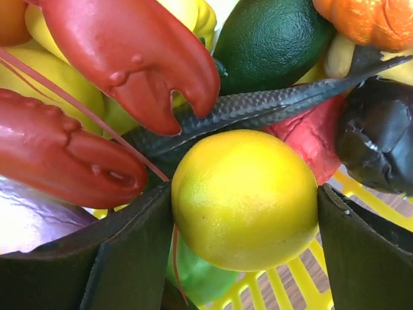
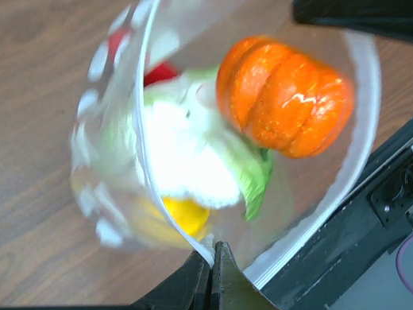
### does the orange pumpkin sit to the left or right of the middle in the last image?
right

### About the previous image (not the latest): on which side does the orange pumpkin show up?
right

